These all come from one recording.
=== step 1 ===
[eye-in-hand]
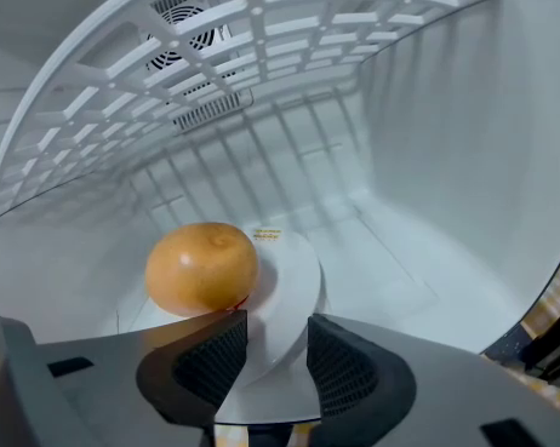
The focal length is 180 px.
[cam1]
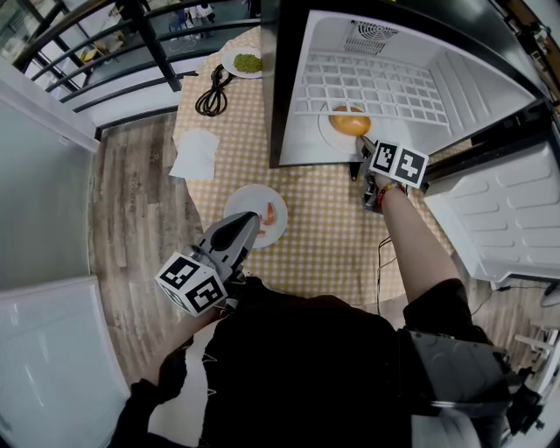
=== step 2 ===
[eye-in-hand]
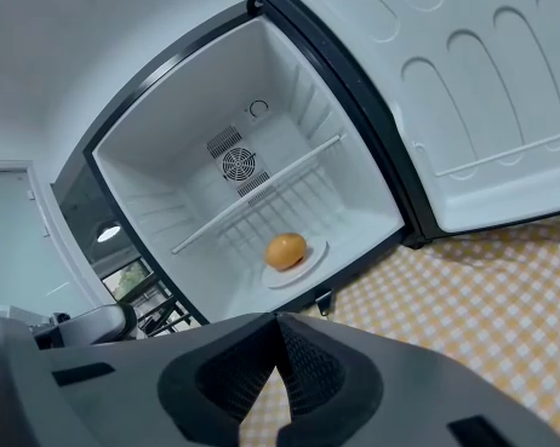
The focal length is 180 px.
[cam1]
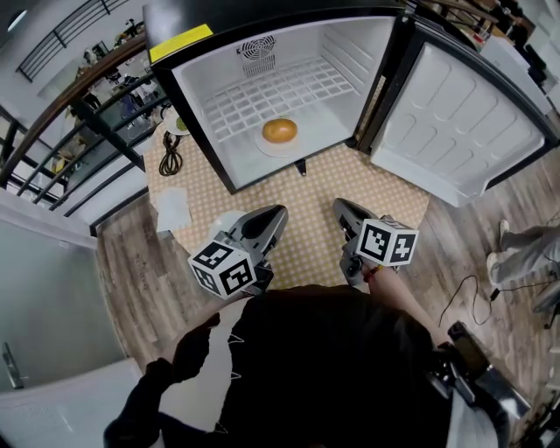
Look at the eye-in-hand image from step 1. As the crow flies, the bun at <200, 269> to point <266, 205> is 15.0 cm.
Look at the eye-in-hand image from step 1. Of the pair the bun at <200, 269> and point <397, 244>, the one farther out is point <397, 244>.
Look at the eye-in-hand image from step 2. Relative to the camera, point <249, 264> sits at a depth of 50.8 cm.
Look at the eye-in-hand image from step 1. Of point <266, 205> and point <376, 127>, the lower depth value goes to point <376, 127>.
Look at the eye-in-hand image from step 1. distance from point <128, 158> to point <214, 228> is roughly 20.3 cm
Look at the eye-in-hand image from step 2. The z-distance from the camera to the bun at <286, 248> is 33.8 cm.
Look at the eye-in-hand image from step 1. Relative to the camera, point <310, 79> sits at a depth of 17.3 cm.
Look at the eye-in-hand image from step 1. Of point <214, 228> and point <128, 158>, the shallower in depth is point <214, 228>.
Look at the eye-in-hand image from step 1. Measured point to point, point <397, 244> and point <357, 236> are 4.0 cm apart.
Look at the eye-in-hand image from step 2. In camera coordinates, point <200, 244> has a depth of 41.5 cm.
